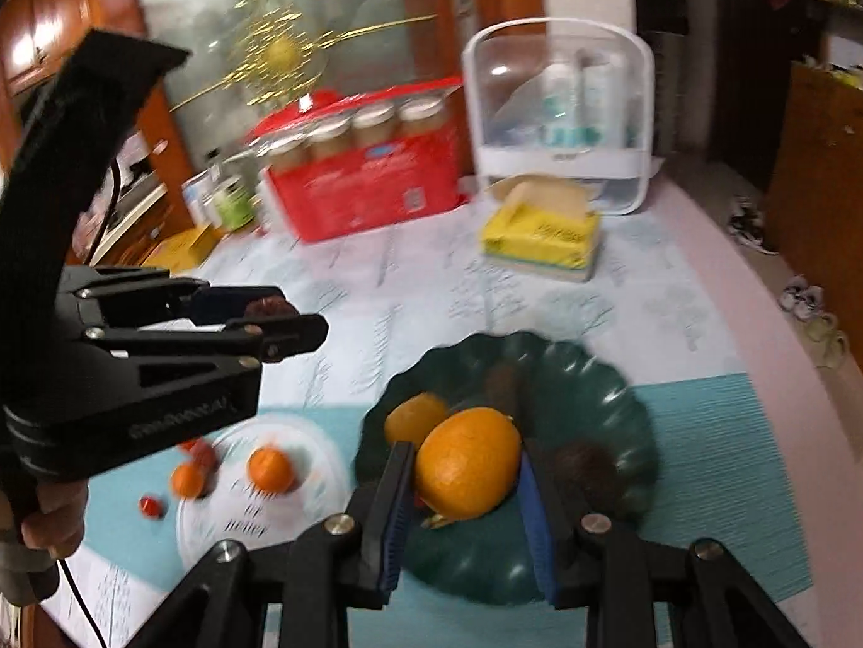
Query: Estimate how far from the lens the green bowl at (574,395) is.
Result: 12.7in
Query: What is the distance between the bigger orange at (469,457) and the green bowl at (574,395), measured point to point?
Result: 9.3in
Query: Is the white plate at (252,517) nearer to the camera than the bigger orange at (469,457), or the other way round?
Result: The bigger orange
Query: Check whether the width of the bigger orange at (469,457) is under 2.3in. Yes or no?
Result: Yes
